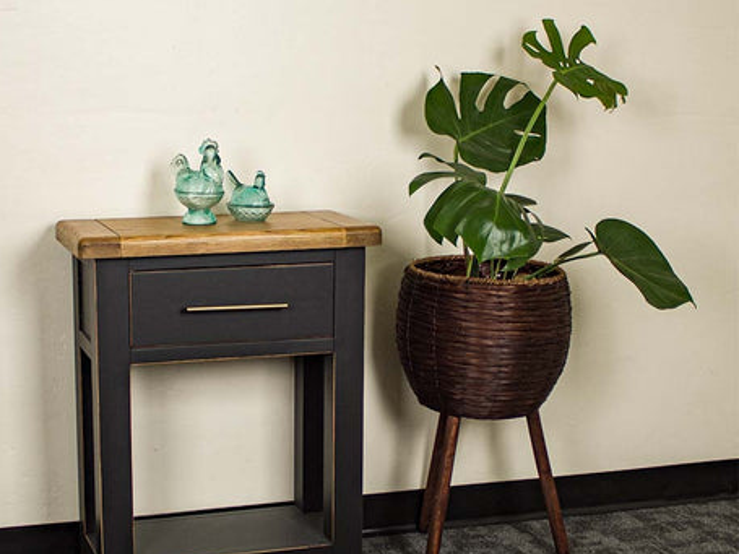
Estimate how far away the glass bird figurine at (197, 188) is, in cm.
272.3
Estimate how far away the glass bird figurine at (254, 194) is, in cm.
276.4
